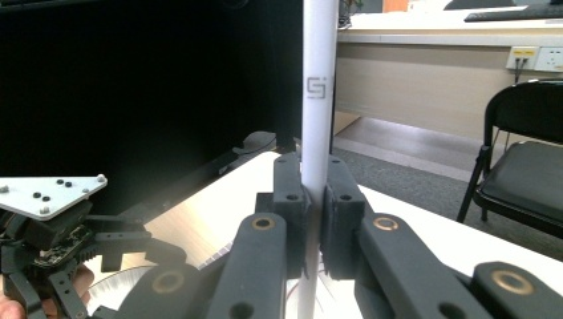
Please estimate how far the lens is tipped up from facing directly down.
approximately 56 degrees
